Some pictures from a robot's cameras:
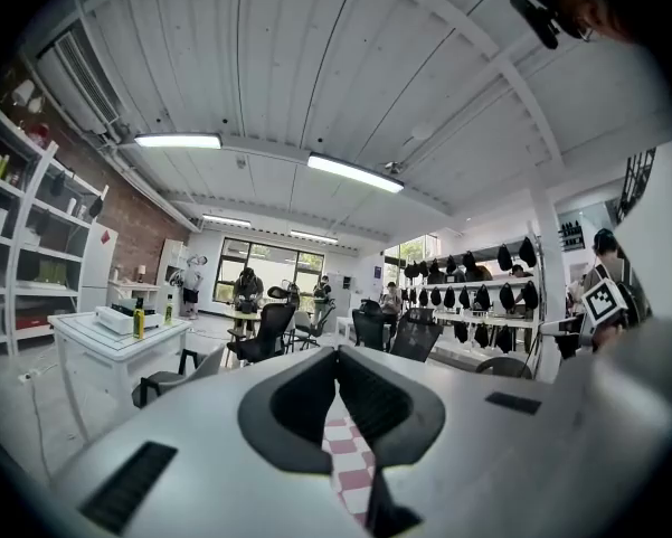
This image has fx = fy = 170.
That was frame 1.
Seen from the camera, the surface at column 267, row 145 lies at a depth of 1.66 metres.
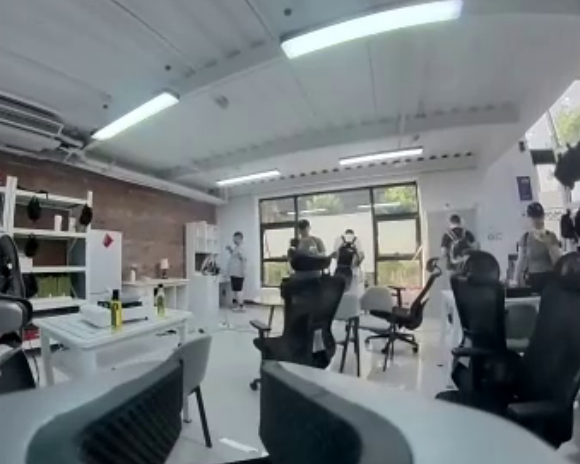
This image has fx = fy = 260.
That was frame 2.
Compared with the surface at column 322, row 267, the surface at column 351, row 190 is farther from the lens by 3.31 metres.
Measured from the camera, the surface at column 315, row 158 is 4.45 metres away.
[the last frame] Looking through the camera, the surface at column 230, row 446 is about 1.24 metres away.
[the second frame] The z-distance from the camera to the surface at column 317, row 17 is 1.67 metres.
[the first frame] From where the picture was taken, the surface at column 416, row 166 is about 1.88 metres away.
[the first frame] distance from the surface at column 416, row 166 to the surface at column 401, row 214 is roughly 1.33 metres
